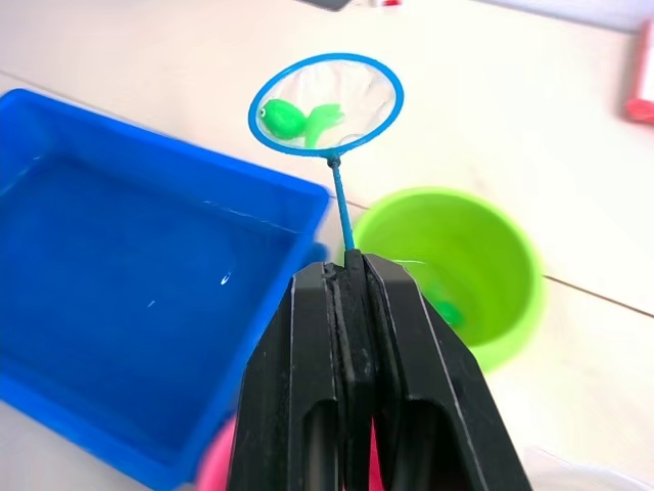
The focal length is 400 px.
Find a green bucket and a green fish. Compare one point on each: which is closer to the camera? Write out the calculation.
Green bucket: at (457, 268), depth ≈ 27.7 cm
Green fish: at (289, 120), depth ≈ 19.1 cm
Depths: 19.1 < 27.7
Closer: green fish
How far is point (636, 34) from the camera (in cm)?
48.5
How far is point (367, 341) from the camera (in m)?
0.065
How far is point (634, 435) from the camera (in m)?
0.248
